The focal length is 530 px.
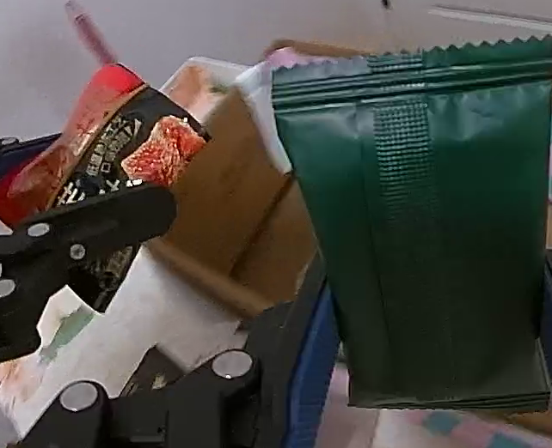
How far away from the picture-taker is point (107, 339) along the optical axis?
0.424m

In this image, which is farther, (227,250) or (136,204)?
(227,250)

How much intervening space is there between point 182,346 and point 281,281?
9.4 centimetres

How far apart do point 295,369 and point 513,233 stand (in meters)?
0.047

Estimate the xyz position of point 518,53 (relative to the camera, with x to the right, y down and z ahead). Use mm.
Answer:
(39, -28, 76)

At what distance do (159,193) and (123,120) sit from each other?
0.033 metres

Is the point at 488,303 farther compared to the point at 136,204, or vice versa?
the point at 136,204

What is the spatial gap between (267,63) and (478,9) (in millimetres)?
1094

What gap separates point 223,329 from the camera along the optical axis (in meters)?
0.380

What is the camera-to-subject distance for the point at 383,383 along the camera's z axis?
110mm

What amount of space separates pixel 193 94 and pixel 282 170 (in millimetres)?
190

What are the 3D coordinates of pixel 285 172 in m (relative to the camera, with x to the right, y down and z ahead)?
(0.007, -0.039, 0.398)

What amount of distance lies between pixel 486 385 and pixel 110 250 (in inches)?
4.51

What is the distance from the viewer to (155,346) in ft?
1.302

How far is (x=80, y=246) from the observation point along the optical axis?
0.504ft

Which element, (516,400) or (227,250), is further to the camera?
(227,250)

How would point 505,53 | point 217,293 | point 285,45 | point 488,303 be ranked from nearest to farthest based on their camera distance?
point 505,53
point 488,303
point 217,293
point 285,45

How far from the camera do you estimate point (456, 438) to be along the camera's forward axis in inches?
10.51

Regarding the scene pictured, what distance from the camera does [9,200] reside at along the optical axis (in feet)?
0.605

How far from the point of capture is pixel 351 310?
108 millimetres

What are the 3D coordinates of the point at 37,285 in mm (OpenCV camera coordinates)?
(-64, 18, 129)

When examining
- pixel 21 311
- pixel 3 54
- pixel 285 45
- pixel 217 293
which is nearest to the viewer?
pixel 21 311

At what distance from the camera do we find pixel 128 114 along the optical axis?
182 mm
